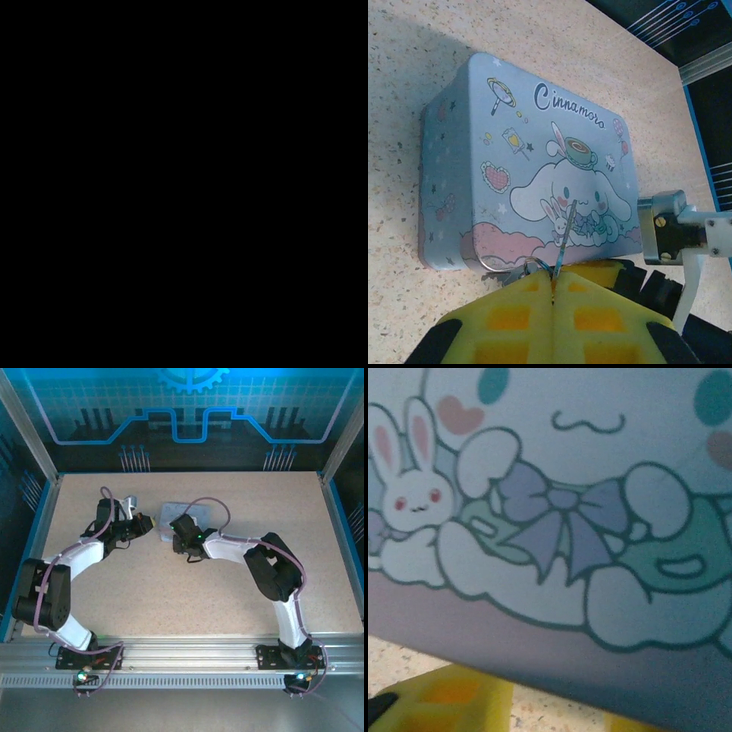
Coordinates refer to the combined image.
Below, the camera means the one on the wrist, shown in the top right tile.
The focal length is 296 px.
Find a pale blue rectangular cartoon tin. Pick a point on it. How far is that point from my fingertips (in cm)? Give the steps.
Where the fingertips would meet: at (552, 289), depth: about 9.3 cm
Pale blue rectangular cartoon tin: at (534, 129), depth: about 19.4 cm
Ahead = object depth - fingertip depth = 19.4 - 9.3 = 10.1 cm
Right of the fingertips: about -1.1 cm
Down from the fingertips: about -6.8 cm
Distance = sqrt(ahead^2 + right^2 + down^2) = sqrt(10.1^2 + (-1.1)^2 + (-6.8)^2) = 12.2 cm
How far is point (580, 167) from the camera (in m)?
0.22
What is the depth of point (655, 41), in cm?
62.6
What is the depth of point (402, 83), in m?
0.22
